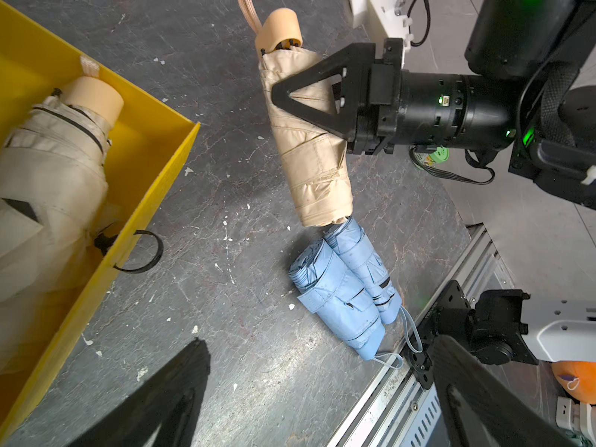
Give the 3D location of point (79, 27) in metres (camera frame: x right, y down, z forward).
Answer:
(-0.245, -0.208, 0.300)

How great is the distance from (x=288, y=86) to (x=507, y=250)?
0.689 meters

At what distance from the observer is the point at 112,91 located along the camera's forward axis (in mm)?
185

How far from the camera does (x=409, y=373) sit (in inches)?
15.42

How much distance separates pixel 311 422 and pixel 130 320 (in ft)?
0.758

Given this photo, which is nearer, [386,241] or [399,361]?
[399,361]

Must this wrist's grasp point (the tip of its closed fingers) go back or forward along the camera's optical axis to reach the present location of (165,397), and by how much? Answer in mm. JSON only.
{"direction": "back", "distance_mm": 20}

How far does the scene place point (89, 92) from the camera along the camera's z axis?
0.177 m

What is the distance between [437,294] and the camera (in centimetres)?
46.7

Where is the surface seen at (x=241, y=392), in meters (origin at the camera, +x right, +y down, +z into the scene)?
(-0.059, 0.171, 0.286)

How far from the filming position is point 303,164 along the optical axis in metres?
0.214

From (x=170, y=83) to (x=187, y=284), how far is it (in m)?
0.238

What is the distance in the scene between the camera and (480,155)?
203mm

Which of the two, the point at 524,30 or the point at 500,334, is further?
the point at 500,334

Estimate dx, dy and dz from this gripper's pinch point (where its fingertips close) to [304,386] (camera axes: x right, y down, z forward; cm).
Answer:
(0.0, 14.1, 22.0)

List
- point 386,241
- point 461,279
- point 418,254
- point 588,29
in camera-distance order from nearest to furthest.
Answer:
1. point 588,29
2. point 386,241
3. point 418,254
4. point 461,279

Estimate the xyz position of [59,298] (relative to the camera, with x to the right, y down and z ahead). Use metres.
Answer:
(-0.126, 0.037, 0.148)

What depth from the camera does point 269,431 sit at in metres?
0.289

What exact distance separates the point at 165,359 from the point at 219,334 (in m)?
0.052

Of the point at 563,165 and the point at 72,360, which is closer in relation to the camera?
the point at 563,165

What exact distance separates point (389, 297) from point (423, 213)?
229 mm

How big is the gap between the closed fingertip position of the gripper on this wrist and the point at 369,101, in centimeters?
15.2

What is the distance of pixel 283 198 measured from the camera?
36.4 centimetres

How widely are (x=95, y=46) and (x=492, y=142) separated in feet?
1.392

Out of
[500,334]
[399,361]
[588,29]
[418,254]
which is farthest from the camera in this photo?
[418,254]

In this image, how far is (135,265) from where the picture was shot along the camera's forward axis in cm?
27.1

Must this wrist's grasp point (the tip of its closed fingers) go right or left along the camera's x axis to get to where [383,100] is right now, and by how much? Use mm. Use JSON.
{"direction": "right", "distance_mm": 50}
